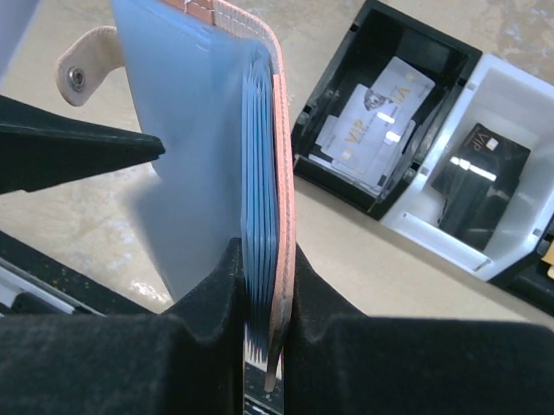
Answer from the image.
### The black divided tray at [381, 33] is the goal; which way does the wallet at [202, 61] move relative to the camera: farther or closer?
farther

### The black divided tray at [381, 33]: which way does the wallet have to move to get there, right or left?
right

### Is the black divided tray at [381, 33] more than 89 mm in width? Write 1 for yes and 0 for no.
1

